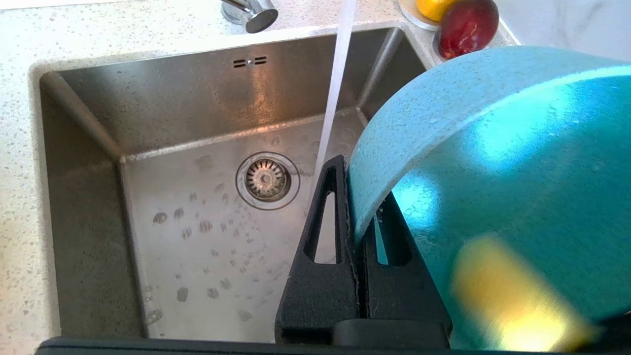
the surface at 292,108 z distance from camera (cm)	63.2
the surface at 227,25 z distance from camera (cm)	45.8
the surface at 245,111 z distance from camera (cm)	58.3
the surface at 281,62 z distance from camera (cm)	51.3
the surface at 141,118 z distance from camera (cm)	49.9
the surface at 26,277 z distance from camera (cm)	28.1
